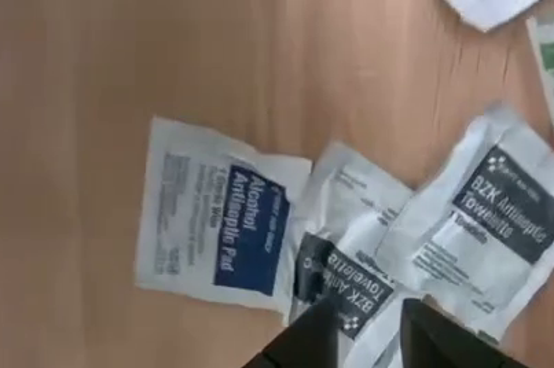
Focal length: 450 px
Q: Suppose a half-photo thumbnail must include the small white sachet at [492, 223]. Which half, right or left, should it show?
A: right
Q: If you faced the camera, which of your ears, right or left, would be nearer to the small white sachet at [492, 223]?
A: left
